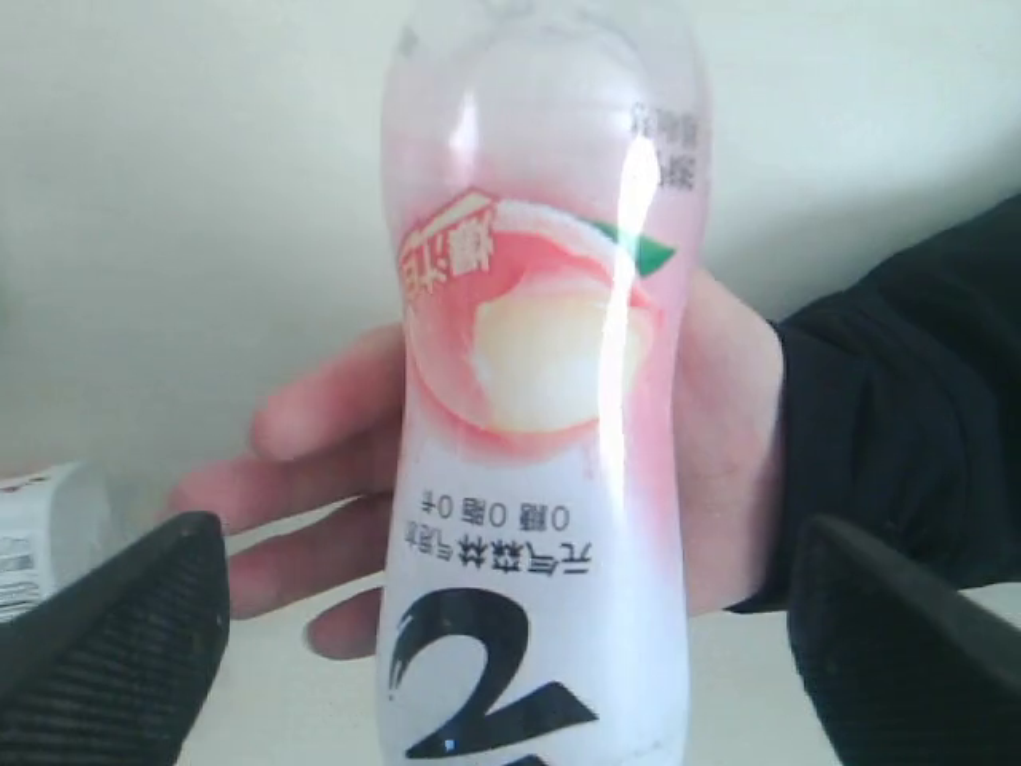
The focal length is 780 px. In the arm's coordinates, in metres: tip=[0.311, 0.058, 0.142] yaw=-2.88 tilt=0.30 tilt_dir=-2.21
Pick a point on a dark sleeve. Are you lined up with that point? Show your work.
Dark sleeve: pixel (910, 415)
Spot straight below the gripper: (517, 574)
Gap right in the image ≈ 0.111 m
Gap up in the image ≈ 0.010 m
Image right, in the arm's axes = (cos(yaw), sin(yaw)) = (cos(-2.88), sin(-2.88)) = (-0.966, -0.259)
Image up, in the arm's axes = (-sin(yaw), cos(yaw)) = (0.259, -0.966)
Move = gap right × image right + gap up × image up = 0.111 × (-0.966, -0.259) + 0.010 × (0.259, -0.966) = (-0.105, -0.038) m
Goal = tip + move = (0.311, 0.058) + (-0.105, -0.038) = (0.206, 0.020) m
Length of the move = √((-0.105)² + (-0.038)²) = 0.112 m
Lined up (within 0.02 m)? 0.112 ≥ 0.02, so no
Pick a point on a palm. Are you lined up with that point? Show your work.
Palm: pixel (321, 433)
Spot straight below the gripper: (517, 574)
Gap right in the image ≈ -0.027 m
Gap up in the image ≈ 0.009 m
Image right, in the arm's axes = (cos(yaw), sin(yaw)) = (cos(-2.88), sin(-2.88)) = (-0.966, -0.259)
Image up, in the arm's axes = (-sin(yaw), cos(yaw)) = (0.259, -0.966)
Move = gap right × image right + gap up × image up = -0.027 × (-0.966, -0.259) + 0.009 × (0.259, -0.966) = (0.028, -0.002) m
Goal = tip + move = (0.311, 0.058) + (0.028, -0.002) = (0.339, 0.056) m
Length of the move = √(0.028² + (-0.002)²) = 0.028 m
Lined up (within 0.02 m)? 0.028 ≥ 0.02, so no
